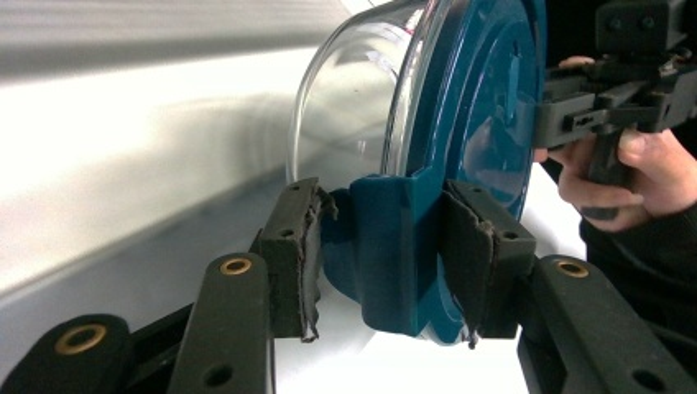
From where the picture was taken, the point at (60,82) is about 5.9in away.
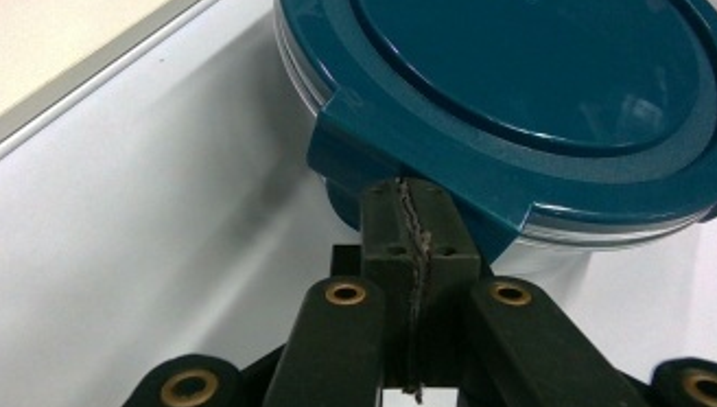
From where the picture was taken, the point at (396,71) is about 4.3in away.
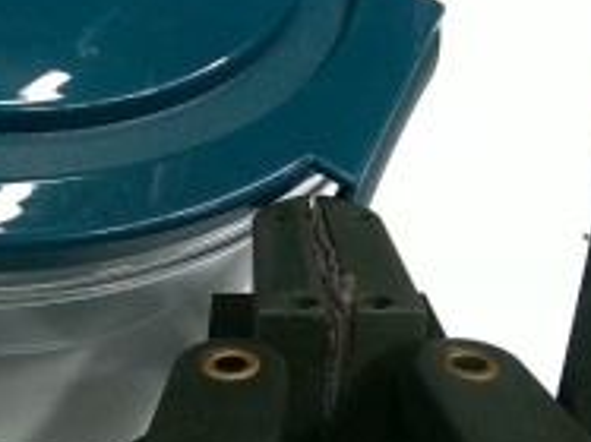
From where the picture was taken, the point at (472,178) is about 8.1in away.
